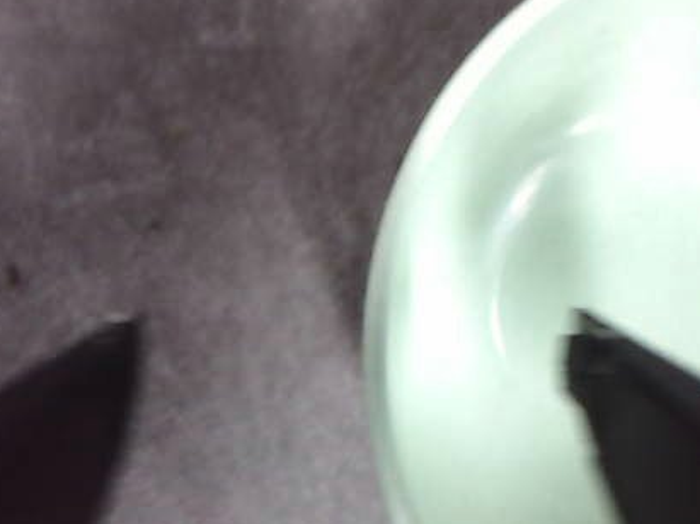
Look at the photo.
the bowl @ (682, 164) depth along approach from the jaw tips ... 2 inches
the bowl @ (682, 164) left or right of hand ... right
